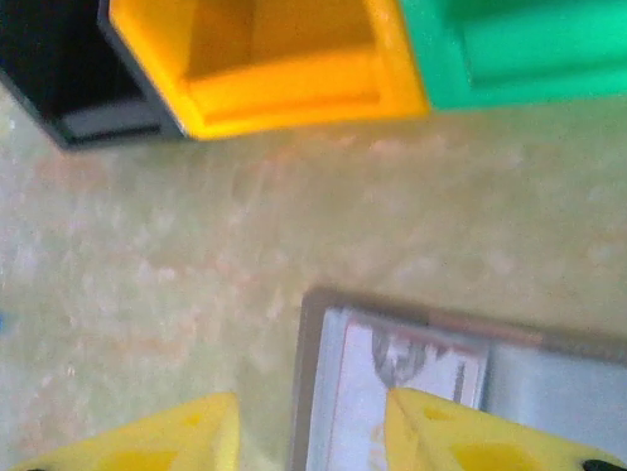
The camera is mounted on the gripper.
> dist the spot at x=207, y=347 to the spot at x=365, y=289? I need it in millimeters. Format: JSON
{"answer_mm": 102}
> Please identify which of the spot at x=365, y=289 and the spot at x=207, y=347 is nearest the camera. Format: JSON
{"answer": "spot at x=365, y=289"}
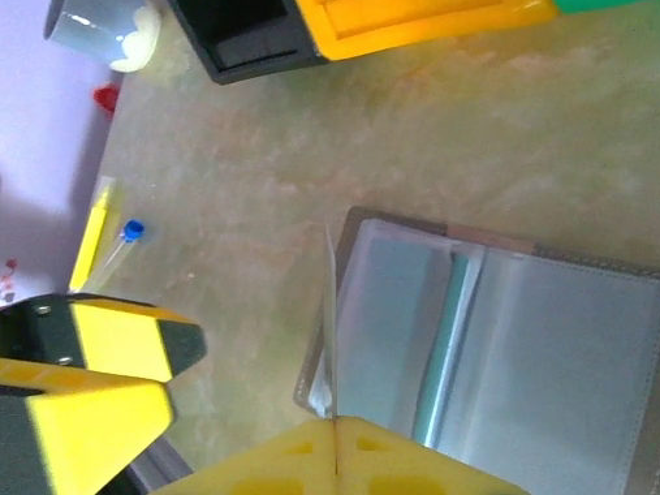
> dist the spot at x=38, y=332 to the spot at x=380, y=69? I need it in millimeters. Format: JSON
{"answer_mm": 212}
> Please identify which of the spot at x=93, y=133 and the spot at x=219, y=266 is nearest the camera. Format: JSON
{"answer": "spot at x=219, y=266"}
